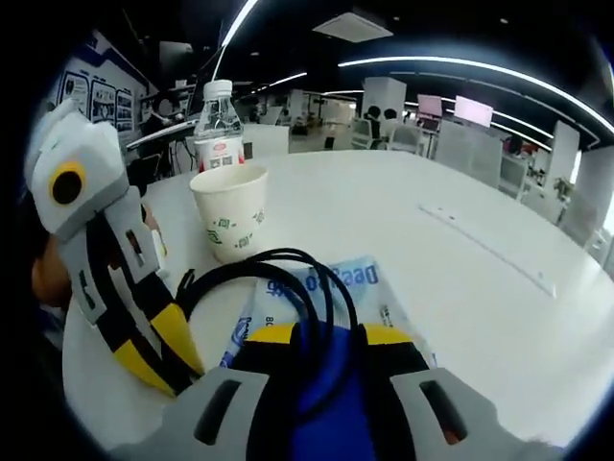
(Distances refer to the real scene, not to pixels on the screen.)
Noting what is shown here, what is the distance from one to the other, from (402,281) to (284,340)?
5.56 inches

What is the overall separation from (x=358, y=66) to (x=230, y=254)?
18.840 ft

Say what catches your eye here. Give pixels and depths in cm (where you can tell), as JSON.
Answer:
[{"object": "coiled black cable", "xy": [279, 259]}, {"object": "white paper cup", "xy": [228, 206], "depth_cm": 14.9}, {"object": "clear water bottle", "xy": [216, 125]}, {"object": "flat blue-and-white wipes pack", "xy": [355, 288], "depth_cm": 15.5}]

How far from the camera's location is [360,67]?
383.9 cm

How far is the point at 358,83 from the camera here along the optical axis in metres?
4.097

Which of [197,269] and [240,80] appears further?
[240,80]

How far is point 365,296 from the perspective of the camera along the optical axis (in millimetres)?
149

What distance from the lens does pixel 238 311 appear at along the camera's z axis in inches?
5.79

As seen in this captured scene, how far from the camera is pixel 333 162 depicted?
1.875 feet

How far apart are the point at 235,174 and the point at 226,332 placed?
151 millimetres

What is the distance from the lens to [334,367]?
9.1cm

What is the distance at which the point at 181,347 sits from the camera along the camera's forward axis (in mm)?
85

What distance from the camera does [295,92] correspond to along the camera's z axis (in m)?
4.377

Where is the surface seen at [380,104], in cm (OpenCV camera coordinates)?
(140.1, -325.2, 418.6)

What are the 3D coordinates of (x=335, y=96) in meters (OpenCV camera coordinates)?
(0.287, -3.579, 4.396)

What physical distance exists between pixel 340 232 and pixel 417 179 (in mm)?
392

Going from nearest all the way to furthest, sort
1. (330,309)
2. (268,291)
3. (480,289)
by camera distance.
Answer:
1. (330,309)
2. (268,291)
3. (480,289)

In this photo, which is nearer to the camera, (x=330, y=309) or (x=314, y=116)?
(x=330, y=309)
